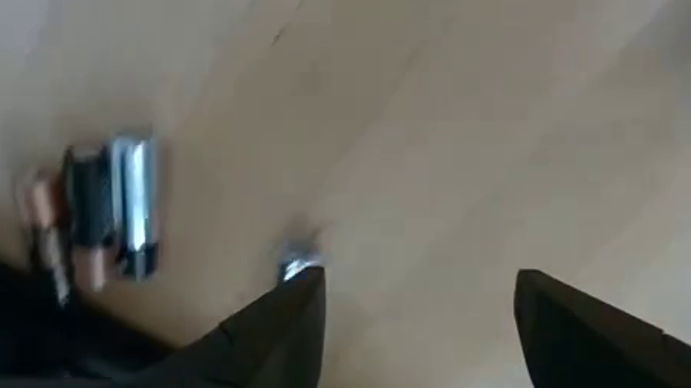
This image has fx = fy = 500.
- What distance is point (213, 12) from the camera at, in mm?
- 142 millimetres
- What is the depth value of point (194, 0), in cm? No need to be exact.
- 14 centimetres
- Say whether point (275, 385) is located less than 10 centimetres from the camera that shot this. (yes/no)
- Yes
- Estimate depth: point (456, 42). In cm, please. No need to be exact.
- 14 centimetres
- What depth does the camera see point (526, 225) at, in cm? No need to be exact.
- 17 centimetres
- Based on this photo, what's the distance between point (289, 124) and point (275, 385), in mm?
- 97 millimetres
